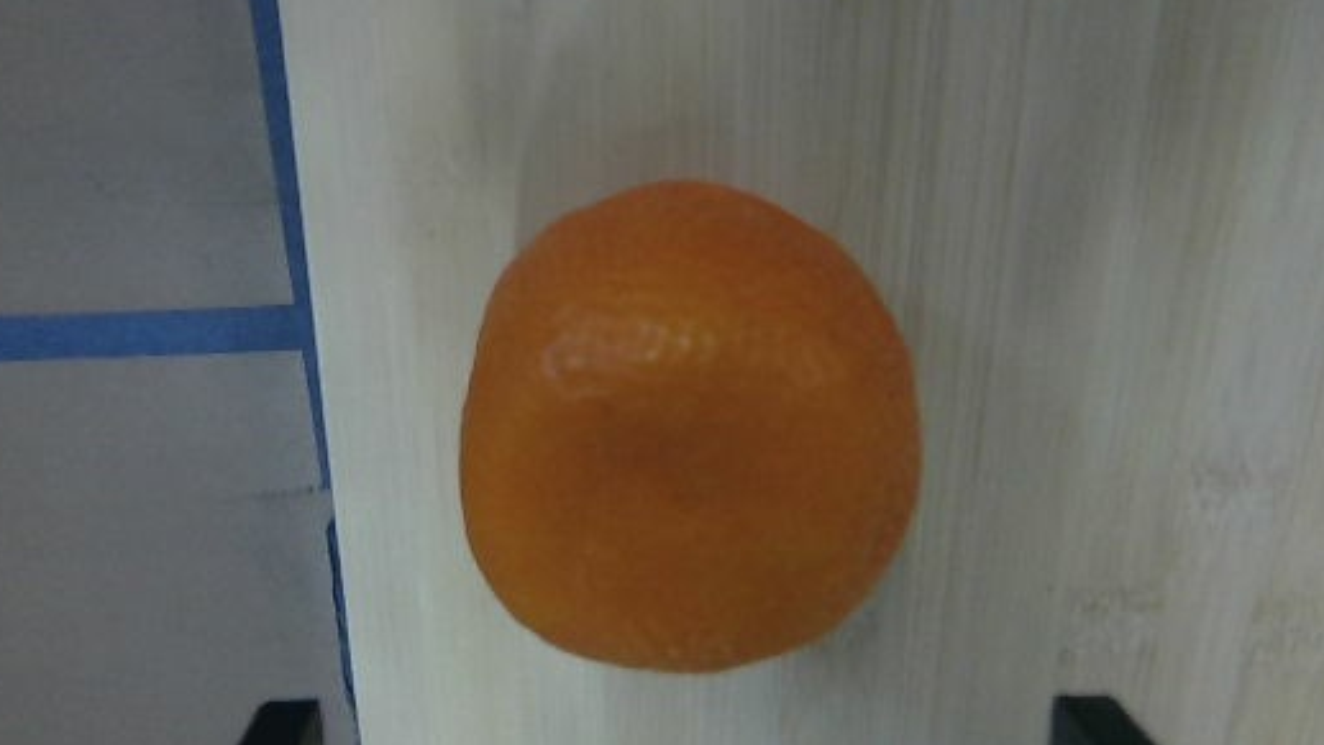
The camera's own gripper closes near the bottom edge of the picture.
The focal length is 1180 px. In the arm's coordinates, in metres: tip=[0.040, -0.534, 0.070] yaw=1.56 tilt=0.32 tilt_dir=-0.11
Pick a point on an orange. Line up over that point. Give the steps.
Orange: pixel (692, 405)
Where the gripper would land: (659, 471)
Offset right in the picture ≈ 0.001 m
Offset up in the picture ≈ 0.047 m
Picture right, in the arm's axes = (cos(yaw), sin(yaw)) = (cos(1.56), sin(1.56)) = (0.011, 1.000)
Picture up, in the arm's axes = (-sin(yaw), cos(yaw)) = (-1.000, 0.011)
Move = offset right · picture right + offset up · picture up = 0.001 · (0.011, 1.000) + 0.047 · (-1.000, 0.011) = (-0.047, 0.002) m
Goal = tip + move = (0.040, -0.534) + (-0.047, 0.002) = (-0.007, -0.532) m
Length of the move = √((-0.047)² + 0.002²) = 0.047 m
Lined up already (within 0.02 m)? 0.047 ≥ 0.02, so no
